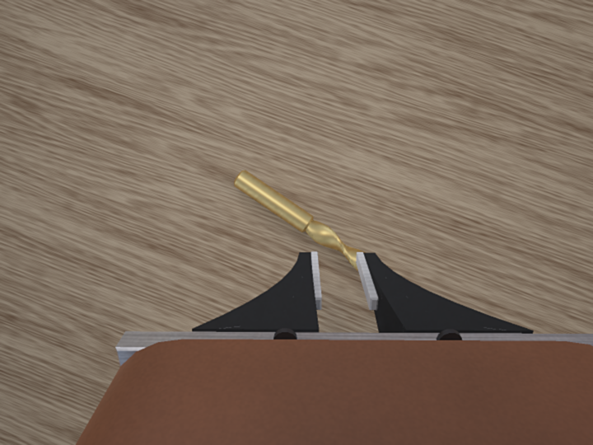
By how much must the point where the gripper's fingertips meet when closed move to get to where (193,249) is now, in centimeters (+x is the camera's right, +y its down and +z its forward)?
(-7.7, 0.3, 8.9)

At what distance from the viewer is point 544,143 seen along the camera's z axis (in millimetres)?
234

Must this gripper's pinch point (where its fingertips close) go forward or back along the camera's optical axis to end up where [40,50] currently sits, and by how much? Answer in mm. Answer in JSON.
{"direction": "forward", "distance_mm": 101}

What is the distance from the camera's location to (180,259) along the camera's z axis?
0.755ft

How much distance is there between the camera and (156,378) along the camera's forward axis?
0.209 ft

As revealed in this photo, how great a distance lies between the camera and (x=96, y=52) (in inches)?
9.53

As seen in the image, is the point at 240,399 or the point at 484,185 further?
the point at 484,185

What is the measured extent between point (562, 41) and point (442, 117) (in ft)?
0.30

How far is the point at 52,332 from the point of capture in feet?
0.75

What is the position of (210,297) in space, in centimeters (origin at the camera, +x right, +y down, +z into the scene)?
(-5.1, 4.5, 22.8)

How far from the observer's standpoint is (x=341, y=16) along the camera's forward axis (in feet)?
0.80

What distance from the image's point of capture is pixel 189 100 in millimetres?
239

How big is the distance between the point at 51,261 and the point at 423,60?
0.854ft

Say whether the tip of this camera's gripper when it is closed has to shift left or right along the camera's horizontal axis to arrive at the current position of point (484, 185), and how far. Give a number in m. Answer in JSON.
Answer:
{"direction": "right", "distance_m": 0.099}

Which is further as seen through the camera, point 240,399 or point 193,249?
point 193,249

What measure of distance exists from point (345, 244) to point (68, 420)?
19.2 cm

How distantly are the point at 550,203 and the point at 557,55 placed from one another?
3.68 inches

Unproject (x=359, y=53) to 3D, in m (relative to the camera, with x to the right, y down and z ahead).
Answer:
(0.040, -0.107, 0.240)

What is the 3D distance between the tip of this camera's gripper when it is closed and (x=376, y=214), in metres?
0.10

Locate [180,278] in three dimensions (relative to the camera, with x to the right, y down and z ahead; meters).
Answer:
(-0.070, 0.033, 0.229)

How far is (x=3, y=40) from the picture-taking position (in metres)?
0.24

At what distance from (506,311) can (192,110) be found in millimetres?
226

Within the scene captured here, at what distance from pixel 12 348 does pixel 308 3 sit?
0.912 feet

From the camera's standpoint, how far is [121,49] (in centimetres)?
24.2
